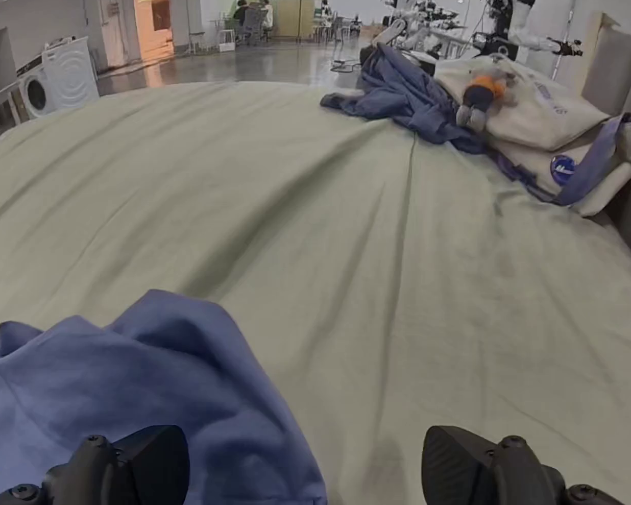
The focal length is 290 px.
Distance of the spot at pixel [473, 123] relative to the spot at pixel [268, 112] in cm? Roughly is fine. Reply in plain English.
About 30 cm.
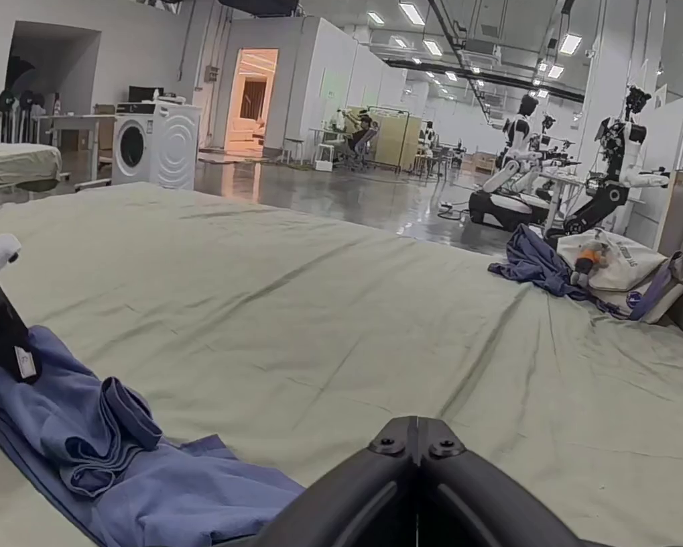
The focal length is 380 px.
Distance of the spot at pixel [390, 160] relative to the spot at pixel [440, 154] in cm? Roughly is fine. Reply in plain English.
About 103 cm.
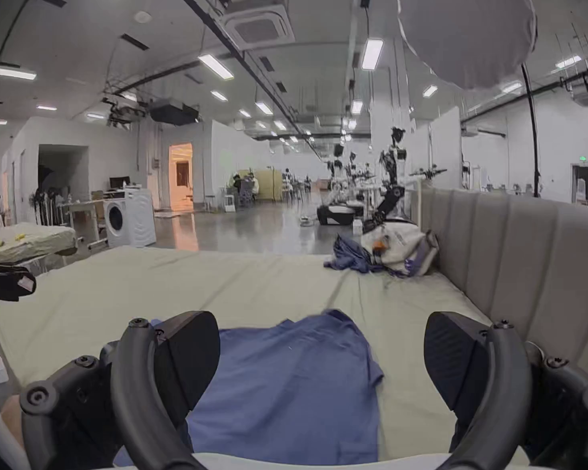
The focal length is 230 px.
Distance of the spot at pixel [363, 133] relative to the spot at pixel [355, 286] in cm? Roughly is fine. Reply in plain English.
About 775 cm.
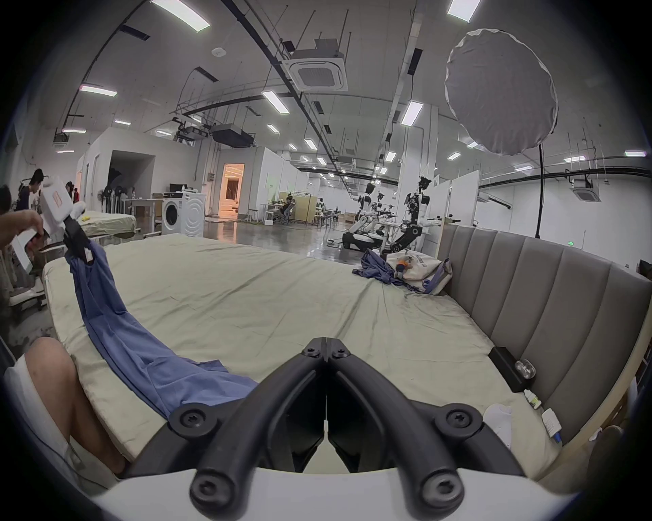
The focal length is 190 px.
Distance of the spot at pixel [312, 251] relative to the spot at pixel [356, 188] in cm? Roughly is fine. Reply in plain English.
About 495 cm.
